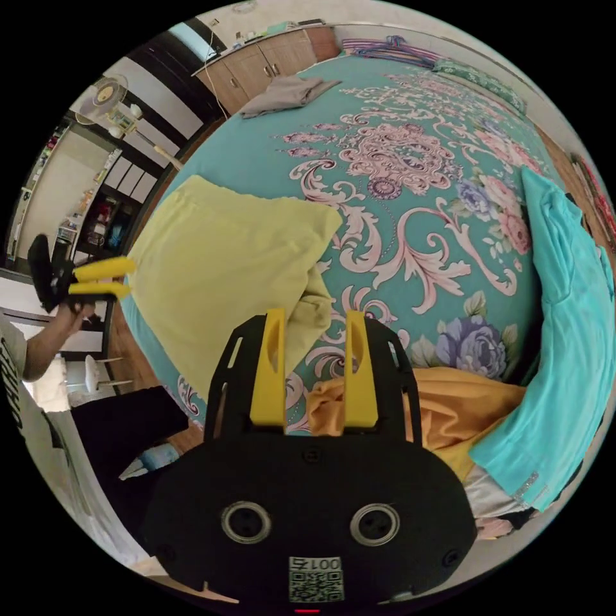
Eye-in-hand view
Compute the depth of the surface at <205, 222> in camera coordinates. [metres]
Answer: 0.276
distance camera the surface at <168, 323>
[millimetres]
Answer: 267
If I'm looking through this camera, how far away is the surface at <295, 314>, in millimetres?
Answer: 209
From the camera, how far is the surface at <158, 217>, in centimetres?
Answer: 32.2
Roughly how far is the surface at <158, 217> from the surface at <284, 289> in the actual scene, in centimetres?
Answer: 42.5
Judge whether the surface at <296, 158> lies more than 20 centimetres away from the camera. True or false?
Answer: true
